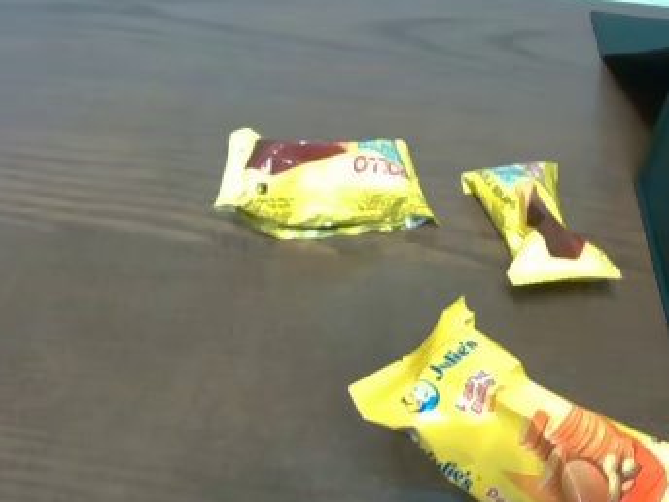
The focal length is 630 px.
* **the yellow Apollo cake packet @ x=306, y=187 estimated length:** 9.7 cm
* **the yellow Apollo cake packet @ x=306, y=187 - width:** 4.6 cm
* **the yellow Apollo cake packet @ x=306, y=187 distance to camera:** 29.9 cm
